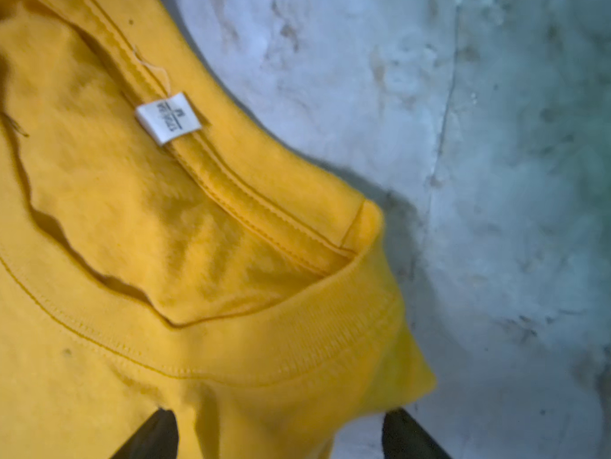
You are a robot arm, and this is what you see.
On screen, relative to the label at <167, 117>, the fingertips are lower.
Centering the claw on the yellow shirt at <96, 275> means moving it 0.071 m to the left and 0.030 m up.
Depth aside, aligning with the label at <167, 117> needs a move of 0.039 m to the left and 0.081 m up.
